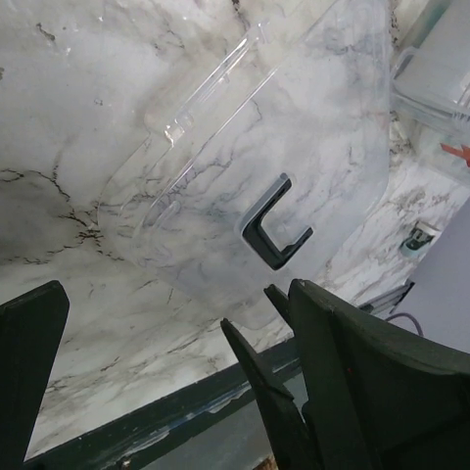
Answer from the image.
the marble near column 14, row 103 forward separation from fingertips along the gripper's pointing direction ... 3 cm
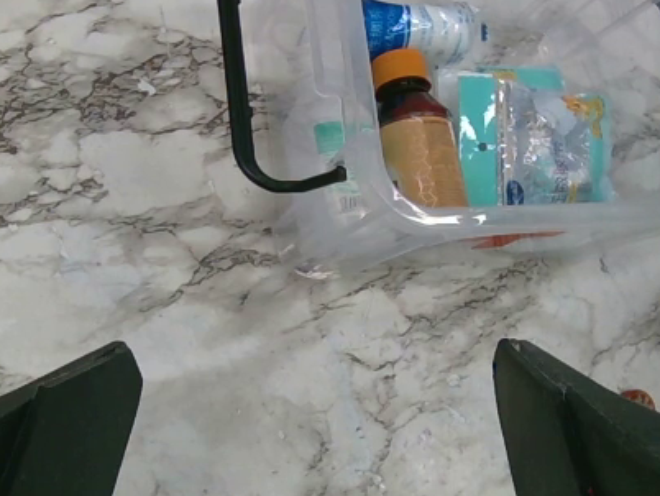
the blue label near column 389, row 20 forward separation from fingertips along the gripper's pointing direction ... 23 cm
